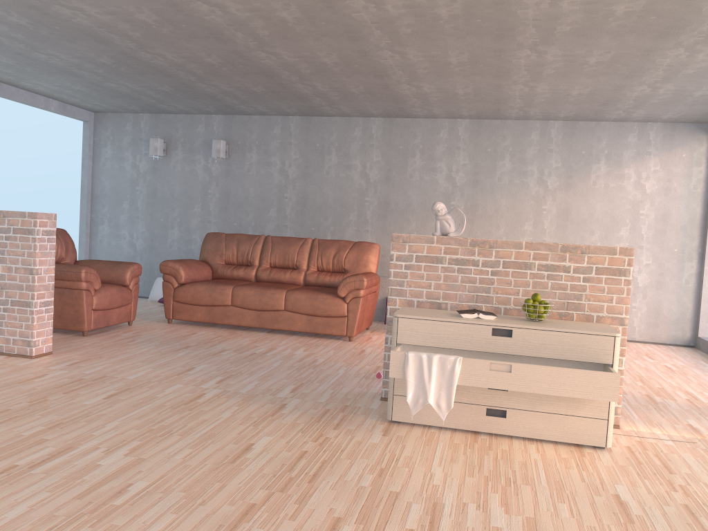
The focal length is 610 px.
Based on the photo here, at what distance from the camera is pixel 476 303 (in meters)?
3.73

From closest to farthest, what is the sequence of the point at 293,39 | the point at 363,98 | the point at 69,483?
the point at 69,483 → the point at 293,39 → the point at 363,98

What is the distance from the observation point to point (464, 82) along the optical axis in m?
5.58

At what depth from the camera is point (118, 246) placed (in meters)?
8.35

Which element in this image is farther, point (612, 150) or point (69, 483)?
point (612, 150)

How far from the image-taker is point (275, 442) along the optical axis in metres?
2.99

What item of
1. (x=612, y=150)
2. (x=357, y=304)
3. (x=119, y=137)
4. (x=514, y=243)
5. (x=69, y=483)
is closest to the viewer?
(x=69, y=483)

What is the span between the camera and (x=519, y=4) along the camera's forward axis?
368 cm

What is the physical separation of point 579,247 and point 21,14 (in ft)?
13.7

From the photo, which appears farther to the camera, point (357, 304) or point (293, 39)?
point (357, 304)

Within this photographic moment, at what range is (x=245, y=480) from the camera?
8.30 ft

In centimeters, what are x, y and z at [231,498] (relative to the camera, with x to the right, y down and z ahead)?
(-47, 89, 236)

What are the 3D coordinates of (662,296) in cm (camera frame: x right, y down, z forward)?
(346, 35, 687)

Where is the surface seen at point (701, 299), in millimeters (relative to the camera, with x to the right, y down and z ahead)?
(3799, 374, 6704)

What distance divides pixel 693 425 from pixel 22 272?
4606 millimetres

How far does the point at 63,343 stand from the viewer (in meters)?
5.04

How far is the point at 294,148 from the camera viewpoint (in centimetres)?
775

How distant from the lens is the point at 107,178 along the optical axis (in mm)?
8343

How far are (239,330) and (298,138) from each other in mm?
2790

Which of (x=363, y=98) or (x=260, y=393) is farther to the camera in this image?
(x=363, y=98)

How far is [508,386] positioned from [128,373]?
258cm

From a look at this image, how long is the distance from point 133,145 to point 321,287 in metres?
3.71

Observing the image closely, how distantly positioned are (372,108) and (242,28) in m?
2.75
